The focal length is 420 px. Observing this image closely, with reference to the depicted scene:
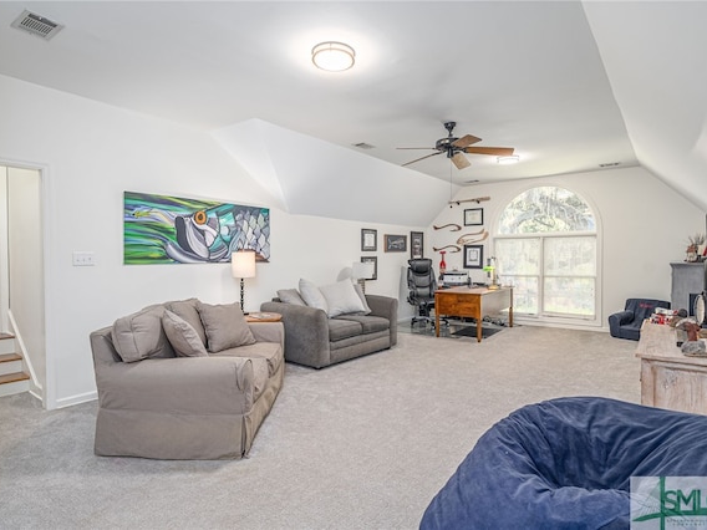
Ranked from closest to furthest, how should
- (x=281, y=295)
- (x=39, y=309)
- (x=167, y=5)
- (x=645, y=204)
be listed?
(x=167, y=5) → (x=39, y=309) → (x=281, y=295) → (x=645, y=204)

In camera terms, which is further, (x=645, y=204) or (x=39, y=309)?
(x=645, y=204)

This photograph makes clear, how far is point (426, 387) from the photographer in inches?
153

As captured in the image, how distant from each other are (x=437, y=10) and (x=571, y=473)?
7.47ft

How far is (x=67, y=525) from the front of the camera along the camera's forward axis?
6.32 ft

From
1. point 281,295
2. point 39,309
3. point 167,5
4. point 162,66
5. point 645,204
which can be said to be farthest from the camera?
point 645,204

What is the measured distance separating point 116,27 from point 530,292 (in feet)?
22.6

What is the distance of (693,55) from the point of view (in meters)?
1.83

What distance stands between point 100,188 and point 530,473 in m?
3.91

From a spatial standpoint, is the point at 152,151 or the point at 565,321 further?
the point at 565,321

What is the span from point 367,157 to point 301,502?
4.43 metres

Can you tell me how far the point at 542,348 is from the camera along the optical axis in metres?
5.41

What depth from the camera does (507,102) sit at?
12.1 ft

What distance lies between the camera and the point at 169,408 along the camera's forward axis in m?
2.55

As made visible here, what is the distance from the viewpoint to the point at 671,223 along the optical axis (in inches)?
238

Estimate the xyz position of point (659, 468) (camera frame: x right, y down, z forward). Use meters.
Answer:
(0.80, 0.53, 1.08)

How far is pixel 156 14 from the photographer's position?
2.35m

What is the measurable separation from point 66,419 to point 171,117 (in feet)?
9.09

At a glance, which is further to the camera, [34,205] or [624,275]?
[624,275]

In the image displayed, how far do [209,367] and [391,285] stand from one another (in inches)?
207

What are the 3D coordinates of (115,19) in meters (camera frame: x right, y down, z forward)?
(-1.34, -1.39, 2.39)

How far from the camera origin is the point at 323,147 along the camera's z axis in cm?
498

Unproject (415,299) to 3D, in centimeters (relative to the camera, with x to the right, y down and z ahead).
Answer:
(102, 57, 694)
